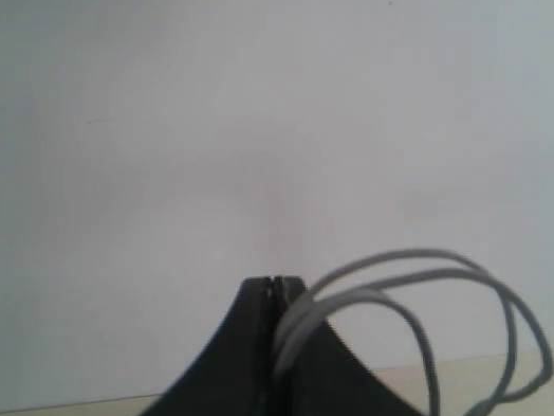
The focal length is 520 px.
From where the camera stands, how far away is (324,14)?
559 mm

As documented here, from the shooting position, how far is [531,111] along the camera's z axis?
72.7 cm

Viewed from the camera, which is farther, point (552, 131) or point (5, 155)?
point (552, 131)

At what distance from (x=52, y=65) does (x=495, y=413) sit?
0.757 meters

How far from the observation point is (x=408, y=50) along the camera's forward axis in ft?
2.019

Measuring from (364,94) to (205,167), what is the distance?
20.9 centimetres

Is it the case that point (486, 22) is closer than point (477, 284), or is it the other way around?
point (486, 22)

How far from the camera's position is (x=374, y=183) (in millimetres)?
676

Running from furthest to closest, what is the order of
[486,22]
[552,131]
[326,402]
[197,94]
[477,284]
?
[477,284] > [552,131] > [486,22] > [197,94] > [326,402]

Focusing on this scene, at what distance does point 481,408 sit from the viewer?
801 millimetres

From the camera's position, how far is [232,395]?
7.3 cm

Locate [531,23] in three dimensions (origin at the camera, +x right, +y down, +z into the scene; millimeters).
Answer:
(325, -236, 666)

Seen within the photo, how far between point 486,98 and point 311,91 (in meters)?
0.256

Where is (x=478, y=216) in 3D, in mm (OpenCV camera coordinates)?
(294, 12, 772)

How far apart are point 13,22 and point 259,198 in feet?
1.024

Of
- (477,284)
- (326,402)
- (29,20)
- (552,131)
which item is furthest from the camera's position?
(477,284)

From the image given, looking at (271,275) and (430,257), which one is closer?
(271,275)

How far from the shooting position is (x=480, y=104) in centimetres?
68.8

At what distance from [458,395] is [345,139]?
0.452 meters

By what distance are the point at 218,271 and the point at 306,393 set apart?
577mm

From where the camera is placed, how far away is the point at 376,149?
0.657 meters

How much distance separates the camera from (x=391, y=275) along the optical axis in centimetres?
75.3

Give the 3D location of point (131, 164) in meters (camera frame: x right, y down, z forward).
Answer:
(-0.154, -0.046, 0.549)
